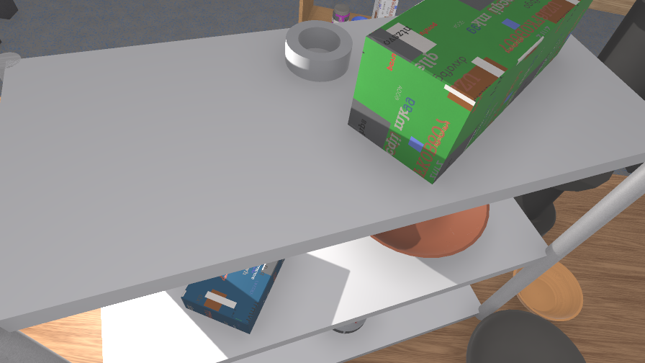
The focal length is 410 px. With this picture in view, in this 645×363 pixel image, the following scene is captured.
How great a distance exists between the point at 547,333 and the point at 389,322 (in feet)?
0.720

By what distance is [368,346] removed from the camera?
56.3 cm

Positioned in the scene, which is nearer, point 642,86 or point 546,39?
point 546,39

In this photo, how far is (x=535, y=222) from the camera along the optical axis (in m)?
0.689

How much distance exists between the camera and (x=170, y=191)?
0.786 ft

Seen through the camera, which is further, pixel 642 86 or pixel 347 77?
pixel 642 86

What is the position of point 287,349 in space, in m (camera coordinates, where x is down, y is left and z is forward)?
(0.224, 0.047, 0.551)

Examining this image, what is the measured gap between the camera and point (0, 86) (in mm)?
1659

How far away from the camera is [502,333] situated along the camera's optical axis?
59.1 cm

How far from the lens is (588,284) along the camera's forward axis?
0.669 m

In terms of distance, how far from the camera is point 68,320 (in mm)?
561

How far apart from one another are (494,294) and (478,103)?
433 mm

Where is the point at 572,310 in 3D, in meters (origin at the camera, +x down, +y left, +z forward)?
(0.191, -0.372, 0.614)

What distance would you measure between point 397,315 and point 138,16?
2.017m

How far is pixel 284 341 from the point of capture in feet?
1.248

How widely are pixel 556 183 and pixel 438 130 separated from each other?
11.6cm

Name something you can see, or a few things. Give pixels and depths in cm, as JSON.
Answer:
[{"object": "box", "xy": [453, 73], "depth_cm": 21.5}, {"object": "bowl", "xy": [553, 294], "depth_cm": 64.8}]

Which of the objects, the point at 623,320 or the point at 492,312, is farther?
the point at 623,320
